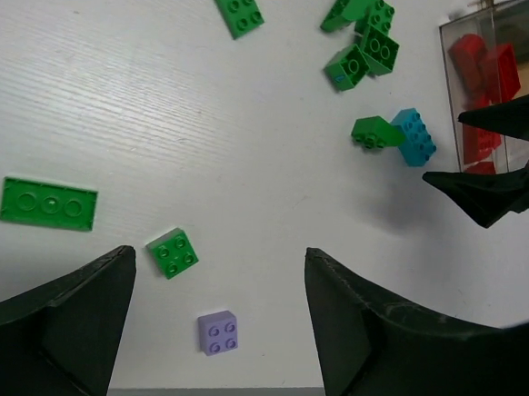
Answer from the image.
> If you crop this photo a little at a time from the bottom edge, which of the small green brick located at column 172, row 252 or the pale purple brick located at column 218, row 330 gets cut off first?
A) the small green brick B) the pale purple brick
B
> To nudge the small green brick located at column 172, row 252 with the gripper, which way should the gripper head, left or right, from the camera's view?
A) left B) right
A
